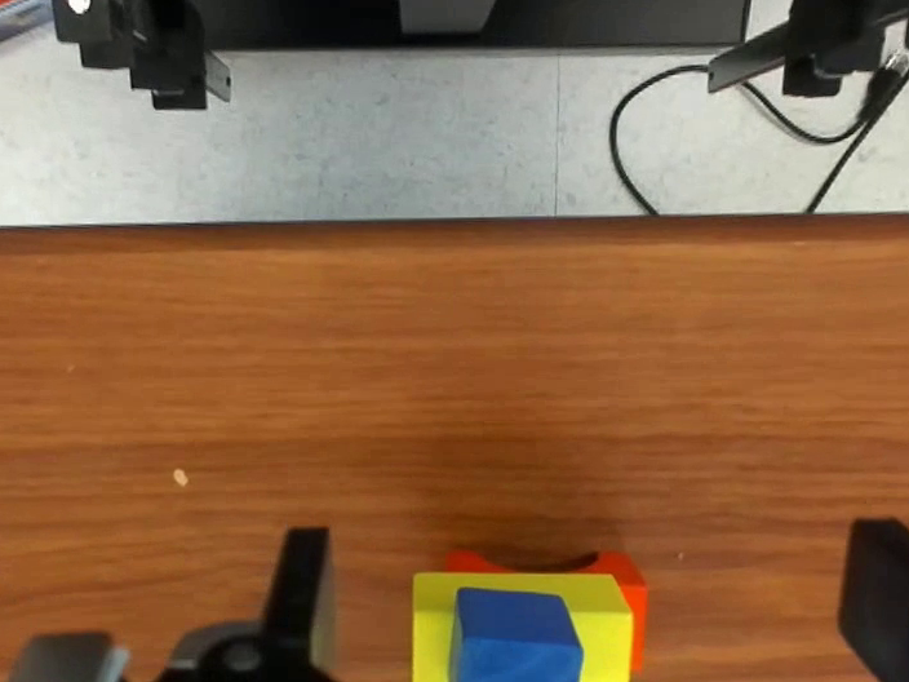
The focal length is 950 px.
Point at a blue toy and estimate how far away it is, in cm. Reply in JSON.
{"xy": [515, 647], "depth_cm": 23.2}
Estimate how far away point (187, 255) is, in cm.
29.8
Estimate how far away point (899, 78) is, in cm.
102.1
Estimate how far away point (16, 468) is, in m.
0.317
